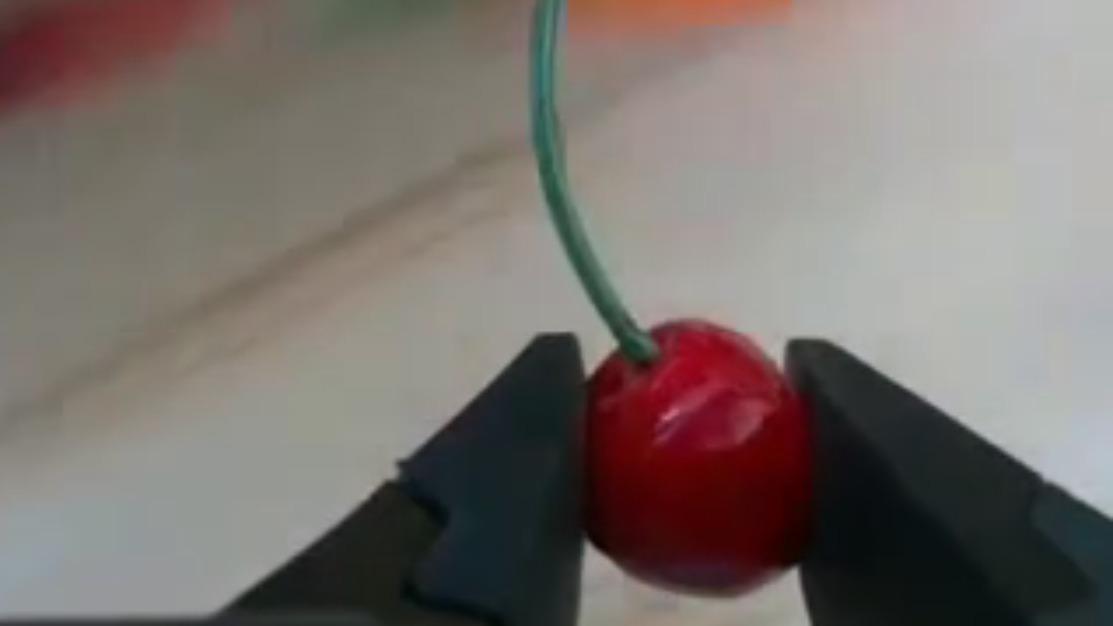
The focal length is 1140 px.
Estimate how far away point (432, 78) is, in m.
0.163
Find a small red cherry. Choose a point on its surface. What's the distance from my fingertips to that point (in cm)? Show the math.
Where the fingertips would meet: pixel (682, 386), depth ≈ 11.0 cm
Small red cherry: pixel (701, 463), depth ≈ 8.9 cm
Ahead = object depth − fingertip depth = 8.9 − 11.0 = -2.1 cm
Right of the fingertips ≈ 0.0 cm
Down from the fingertips ≈ 0.3 cm
Straight-line distance = √(ahead² + right² + down²) = √((-2.1)² + 0.0² + 0.3²) = 2.1 cm
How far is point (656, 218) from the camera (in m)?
0.174
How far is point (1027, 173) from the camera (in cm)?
18.8
